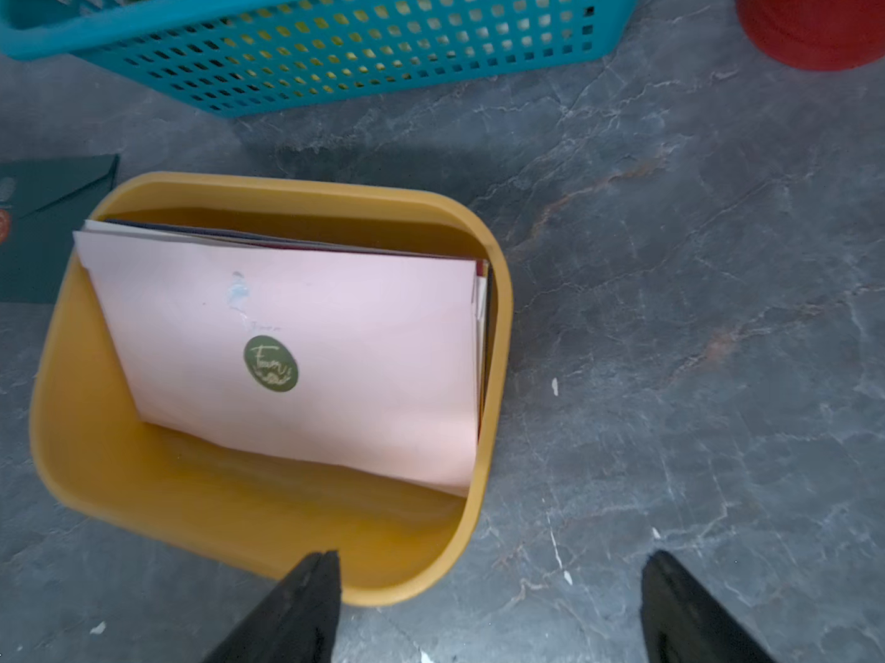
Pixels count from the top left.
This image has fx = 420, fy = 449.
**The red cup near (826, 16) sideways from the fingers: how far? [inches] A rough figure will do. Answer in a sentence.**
The off-center distance of the red cup near (826, 16) from the gripper centerline is 6 in right.

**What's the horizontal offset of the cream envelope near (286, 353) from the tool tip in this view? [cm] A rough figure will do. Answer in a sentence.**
I need to move sideways to line up with the cream envelope near (286, 353), and the move is 10 cm left.

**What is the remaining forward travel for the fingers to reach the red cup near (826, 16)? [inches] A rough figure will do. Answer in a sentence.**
Only counting the approach direction, the red cup near (826, 16) is forward of the fingertip plane by 7 in.

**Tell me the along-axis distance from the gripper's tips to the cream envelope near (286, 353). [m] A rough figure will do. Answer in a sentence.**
Along the gripper's pointing direction, the cream envelope near (286, 353) lies ahead of the fingertips by 0.12 m.

